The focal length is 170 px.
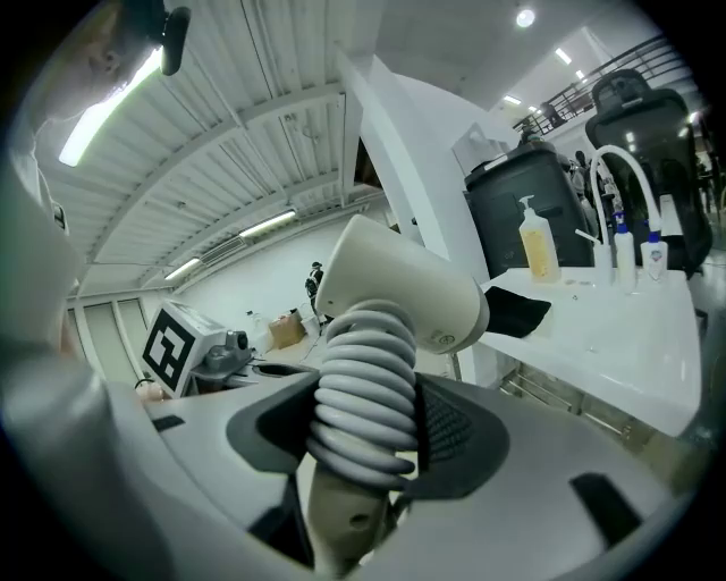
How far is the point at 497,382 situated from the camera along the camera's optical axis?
752 millimetres

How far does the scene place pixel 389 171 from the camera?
1.68 m

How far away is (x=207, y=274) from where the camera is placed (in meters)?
3.38

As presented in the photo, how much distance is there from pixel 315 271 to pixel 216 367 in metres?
3.83

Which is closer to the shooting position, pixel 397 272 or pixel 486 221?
pixel 397 272

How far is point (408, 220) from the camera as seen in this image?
5.823ft

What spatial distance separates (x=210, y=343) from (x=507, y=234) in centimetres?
113.0

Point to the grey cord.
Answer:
(361, 386)

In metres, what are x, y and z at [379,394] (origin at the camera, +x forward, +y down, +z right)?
(0.069, 0.046, 0.006)

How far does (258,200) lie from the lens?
257.3cm

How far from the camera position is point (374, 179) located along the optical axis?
3032 millimetres

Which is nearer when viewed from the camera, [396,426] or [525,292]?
[396,426]

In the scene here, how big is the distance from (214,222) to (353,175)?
8.994 feet

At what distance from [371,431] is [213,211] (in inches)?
144.55

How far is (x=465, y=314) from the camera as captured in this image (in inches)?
4.10

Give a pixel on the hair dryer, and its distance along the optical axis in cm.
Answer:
(397, 289), 9.9 cm

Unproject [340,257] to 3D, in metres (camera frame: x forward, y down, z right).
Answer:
(0.094, -0.019, -0.014)

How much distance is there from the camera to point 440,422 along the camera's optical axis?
64 mm

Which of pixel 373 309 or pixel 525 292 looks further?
pixel 525 292
